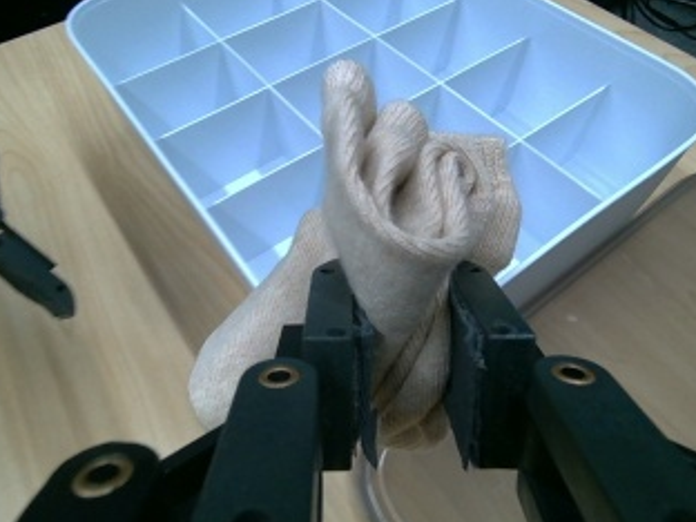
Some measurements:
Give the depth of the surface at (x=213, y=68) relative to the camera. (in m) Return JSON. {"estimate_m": 0.326}
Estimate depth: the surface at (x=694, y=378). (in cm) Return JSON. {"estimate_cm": 23.4}
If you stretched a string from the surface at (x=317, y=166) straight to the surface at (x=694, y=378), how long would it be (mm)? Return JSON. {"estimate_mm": 219}
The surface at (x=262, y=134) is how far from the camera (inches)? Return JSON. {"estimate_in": 12.1}
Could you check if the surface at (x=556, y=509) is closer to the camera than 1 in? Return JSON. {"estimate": false}
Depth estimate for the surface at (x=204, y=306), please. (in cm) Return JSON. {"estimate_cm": 27.4}
